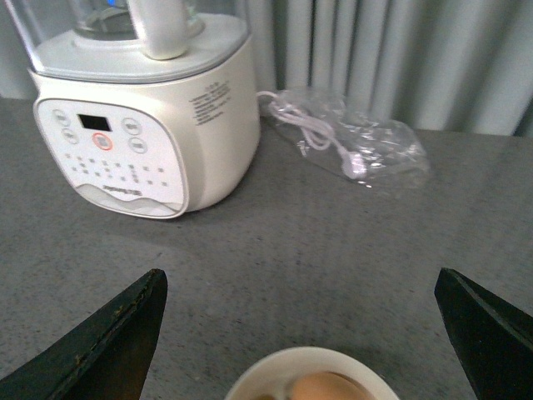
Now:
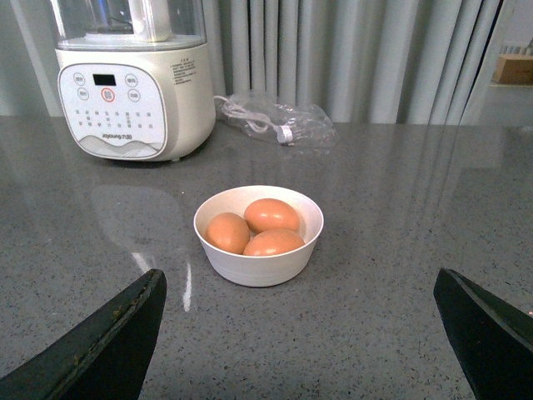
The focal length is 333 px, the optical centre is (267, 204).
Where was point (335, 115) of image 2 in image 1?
[425, 118]
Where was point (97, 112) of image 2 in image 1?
[92, 160]
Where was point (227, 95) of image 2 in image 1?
[278, 89]
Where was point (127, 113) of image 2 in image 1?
[131, 166]
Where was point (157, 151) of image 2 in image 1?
[176, 212]
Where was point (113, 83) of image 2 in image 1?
[107, 128]
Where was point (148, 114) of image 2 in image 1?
[160, 170]
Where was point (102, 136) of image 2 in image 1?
[102, 187]
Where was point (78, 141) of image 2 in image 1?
[76, 187]
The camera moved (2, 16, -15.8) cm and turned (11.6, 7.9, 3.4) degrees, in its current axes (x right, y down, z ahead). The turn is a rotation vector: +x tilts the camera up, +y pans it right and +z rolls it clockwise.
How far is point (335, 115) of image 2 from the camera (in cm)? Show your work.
In image 1: (425, 118)
Lens distortion: small
With the camera's turn undone = (425, 118) rotated by (-11.6, -7.9, -3.4) degrees = (365, 183)
Parallax in y = 183 - 115 = 68 px
Pixels from centre = 183 - 204 = -21 px
Depth = (focal length * move down - pixels from centre * move ahead) / parallax = (333 * 16 - (-21) * (-15.8)) / 68 = (5328 - 331.8) / 68 = 4996.2 / 68 = 73.5 cm
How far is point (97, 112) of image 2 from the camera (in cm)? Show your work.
In image 1: (92, 160)
Lens distortion: small
With the camera's turn undone = (92, 160) rotated by (-11.6, -7.9, -3.4) degrees = (29, 240)
Parallax in y = 240 - 112 = 128 px
Pixels from centre = 240 - 204 = 36 px
Depth = (focal length * move down - pixels from centre * move ahead) / parallax = (333 * 16 - 36 * (-15.8)) / 128 = (5328 - (-568.8)) / 128 = 5896.8 / 128 = 46.1 cm
